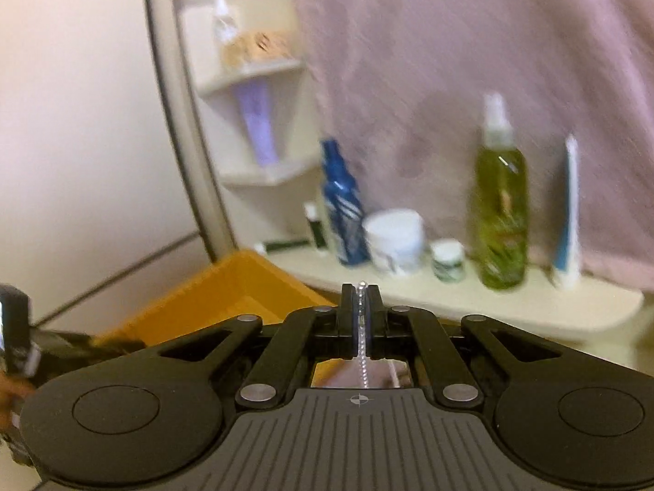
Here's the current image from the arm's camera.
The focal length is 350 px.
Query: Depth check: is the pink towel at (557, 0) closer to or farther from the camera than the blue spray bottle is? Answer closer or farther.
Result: Closer.
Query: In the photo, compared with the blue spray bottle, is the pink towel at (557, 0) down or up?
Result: Up.
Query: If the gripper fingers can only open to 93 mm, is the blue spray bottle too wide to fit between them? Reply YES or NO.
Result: NO.
